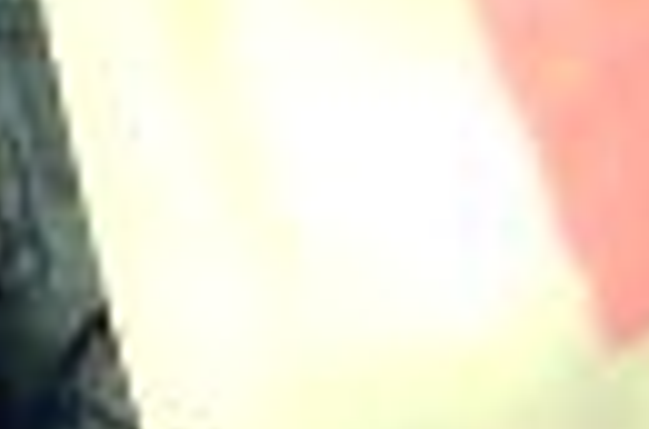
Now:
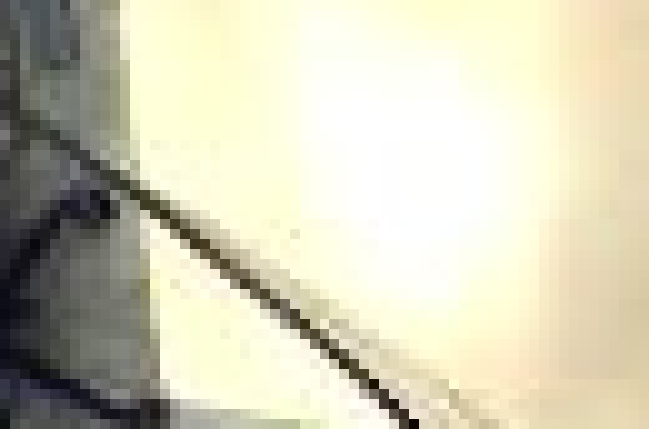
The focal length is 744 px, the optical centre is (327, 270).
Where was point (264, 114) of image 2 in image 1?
out of view
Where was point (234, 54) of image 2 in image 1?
[213, 399]
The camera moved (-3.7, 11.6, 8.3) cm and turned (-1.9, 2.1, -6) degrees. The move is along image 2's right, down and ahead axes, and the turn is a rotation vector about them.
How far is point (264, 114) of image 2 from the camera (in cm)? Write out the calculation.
In image 1: out of view, so can't triangulate
Estimated depth ≈ 25.2 cm
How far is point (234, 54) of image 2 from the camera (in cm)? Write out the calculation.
In image 1: (213, 399)
Lens distortion: small
Without the rotation = (213, 399) rotated by (1.9, -2.1, 6) degrees = (174, 360)
Shift in y = 360 − 54 = 306 px
Pixels from centre = 360 − 270 = 90 px
Depth = (focal length × move down − pixels from centre × move ahead) ÷ shift = (744 × 11.6 − 90 × 8.3) ÷ 306 = (8630.4 − 747) ÷ 306 = 7883.4 ÷ 306 = 25.8 cm
